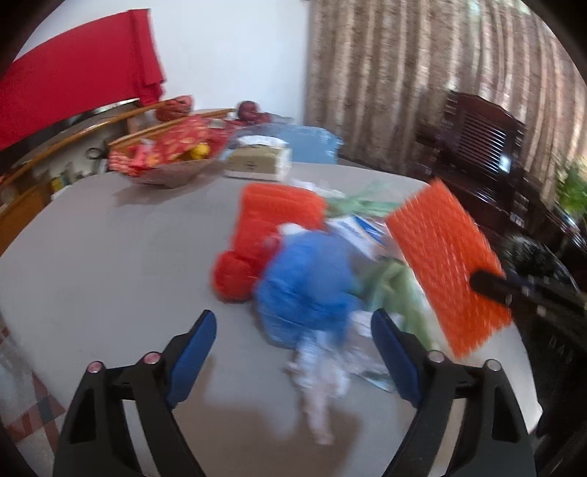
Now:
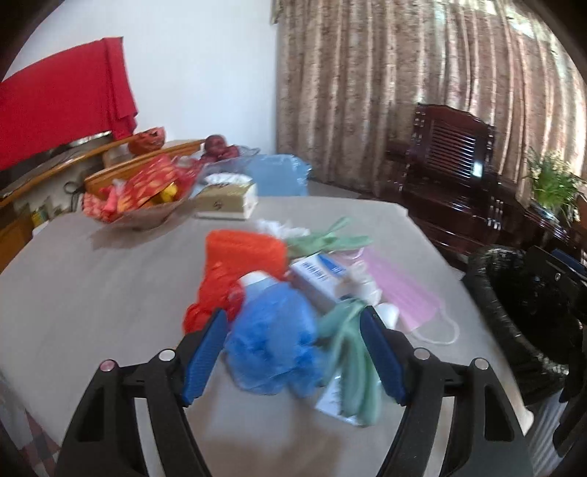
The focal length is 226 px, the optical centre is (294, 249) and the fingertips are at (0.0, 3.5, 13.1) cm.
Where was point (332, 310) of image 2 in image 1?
[369, 267]
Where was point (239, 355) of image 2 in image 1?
[272, 301]
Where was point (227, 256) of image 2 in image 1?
[263, 207]
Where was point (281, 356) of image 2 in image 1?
[318, 299]
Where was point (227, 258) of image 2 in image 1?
[264, 209]
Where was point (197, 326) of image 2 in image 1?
[227, 273]
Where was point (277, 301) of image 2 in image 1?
[317, 247]
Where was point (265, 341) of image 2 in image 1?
[302, 285]
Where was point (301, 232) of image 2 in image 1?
[337, 194]
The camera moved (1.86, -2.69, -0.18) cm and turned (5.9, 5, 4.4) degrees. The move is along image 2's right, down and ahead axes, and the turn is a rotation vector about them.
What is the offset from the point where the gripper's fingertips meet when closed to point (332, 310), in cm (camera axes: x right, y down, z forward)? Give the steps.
Same point in image 1: (369, 267)
Lens distortion: too large to triangulate
Depth by eye ≈ 21.6 cm
Right of the camera ≈ 3.8 cm
Down from the camera ≈ 6.1 cm
From the fingertips = (right, down, depth) − fingertips = (3.8, 6.1, 21.6) − (0.0, 3.5, 13.1) = (3.8, 2.6, 8.5) cm
If I closed now, would that point be between the fingertips? no
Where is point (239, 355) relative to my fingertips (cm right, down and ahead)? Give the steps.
Same point in image 1: (272, 301)
Lens distortion: too large to triangulate
Depth by eye ≈ 16.8 cm
Right of the camera ≈ -4.5 cm
Down from the camera ≈ 8.7 cm
From the fingertips = (right, down, depth) − fingertips = (-4.5, 8.7, 16.8) − (0.0, 3.5, 13.1) = (-4.5, 5.2, 3.7) cm
If I closed now, would that point be between the fingertips? no
